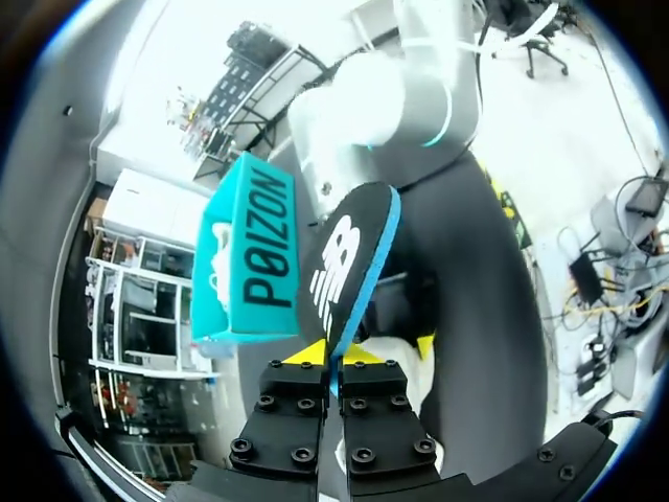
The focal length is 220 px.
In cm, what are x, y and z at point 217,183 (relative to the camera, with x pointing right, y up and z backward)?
(-189.5, 118.2, -307.4)

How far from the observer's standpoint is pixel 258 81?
5.533 feet

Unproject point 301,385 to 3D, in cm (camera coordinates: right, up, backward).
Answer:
(-1.3, -4.9, -7.3)

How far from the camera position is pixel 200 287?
53.3 centimetres

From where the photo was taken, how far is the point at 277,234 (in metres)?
0.452

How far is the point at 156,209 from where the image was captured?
7.214 feet

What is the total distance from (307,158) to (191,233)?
3.030 metres

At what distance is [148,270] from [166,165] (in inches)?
66.24

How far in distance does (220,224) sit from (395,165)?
1.573 ft

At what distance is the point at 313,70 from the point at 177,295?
10.714 feet

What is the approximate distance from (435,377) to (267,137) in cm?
317.6

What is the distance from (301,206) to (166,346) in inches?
106.15

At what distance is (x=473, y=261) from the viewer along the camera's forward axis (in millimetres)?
251

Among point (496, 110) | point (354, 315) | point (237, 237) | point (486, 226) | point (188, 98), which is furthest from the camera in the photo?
point (188, 98)

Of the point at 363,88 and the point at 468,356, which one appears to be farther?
the point at 468,356

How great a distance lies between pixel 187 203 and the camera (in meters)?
2.630

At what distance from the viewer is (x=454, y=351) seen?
0.239m

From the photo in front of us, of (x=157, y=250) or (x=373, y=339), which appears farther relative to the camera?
(x=157, y=250)

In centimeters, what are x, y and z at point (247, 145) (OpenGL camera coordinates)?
(-138.3, 174.1, -296.6)

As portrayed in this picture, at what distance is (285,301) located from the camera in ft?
1.341

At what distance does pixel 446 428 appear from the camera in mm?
206

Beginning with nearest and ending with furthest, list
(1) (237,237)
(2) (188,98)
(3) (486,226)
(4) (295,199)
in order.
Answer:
(3) (486,226), (1) (237,237), (4) (295,199), (2) (188,98)
